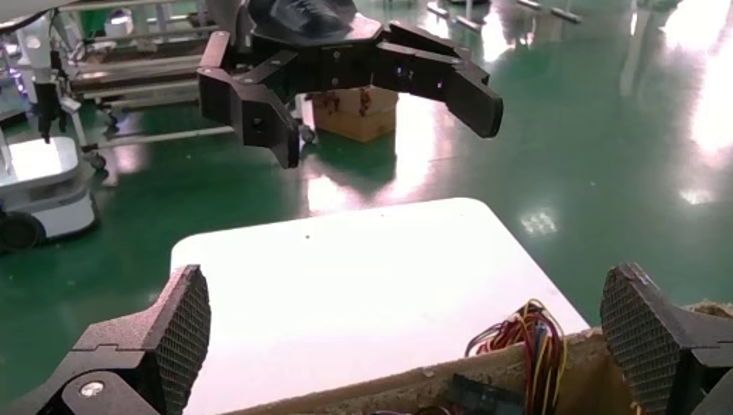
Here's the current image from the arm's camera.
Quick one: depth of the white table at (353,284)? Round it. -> Approximately 90 cm.
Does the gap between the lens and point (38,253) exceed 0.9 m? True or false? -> True.
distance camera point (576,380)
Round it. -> Around 43 cm.
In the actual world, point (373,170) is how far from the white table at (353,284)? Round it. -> It's about 182 cm.
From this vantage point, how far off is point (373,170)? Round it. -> Roughly 269 cm from the viewpoint.
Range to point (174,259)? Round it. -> Looks like 100 cm.
